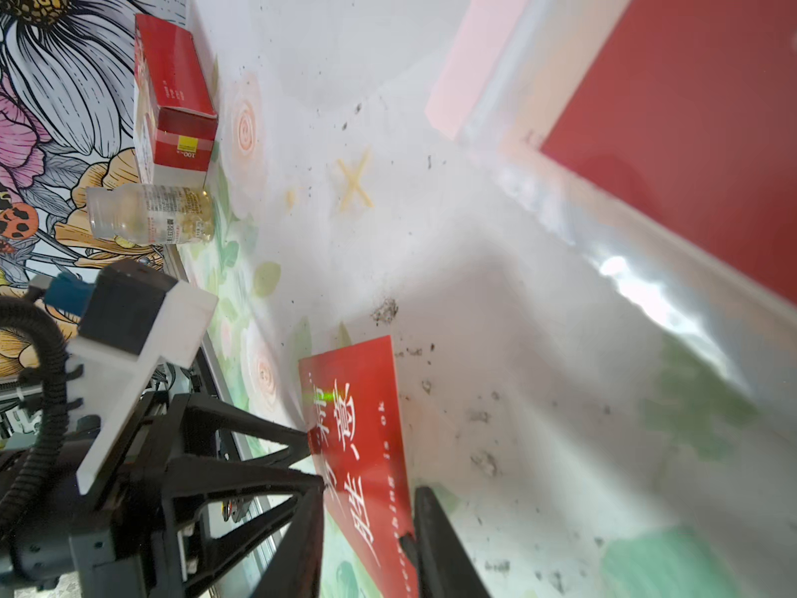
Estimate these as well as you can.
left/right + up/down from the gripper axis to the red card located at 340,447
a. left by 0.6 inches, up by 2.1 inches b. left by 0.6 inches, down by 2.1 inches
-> b
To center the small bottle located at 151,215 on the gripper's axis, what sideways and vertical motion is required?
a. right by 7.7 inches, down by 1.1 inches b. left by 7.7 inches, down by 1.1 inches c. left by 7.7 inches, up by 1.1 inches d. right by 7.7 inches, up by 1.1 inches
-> c
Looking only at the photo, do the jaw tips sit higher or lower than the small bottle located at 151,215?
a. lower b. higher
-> a
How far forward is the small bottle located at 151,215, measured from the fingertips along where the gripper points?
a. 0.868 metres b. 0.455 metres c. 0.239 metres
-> c
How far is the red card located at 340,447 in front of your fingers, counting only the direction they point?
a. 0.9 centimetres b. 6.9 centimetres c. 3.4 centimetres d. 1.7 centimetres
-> b
